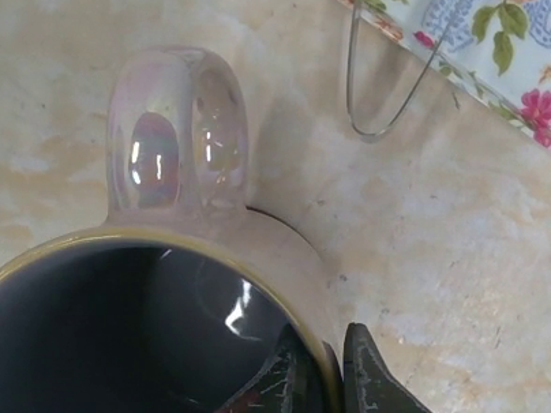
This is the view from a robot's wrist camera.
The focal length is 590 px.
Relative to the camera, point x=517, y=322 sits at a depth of 23.4 cm.
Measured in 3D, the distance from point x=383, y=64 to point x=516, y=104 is 5.5 cm.
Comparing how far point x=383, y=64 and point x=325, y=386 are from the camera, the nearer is point x=325, y=386.
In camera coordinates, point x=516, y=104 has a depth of 23.0 cm.
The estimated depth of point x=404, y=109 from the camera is 23.7 cm.
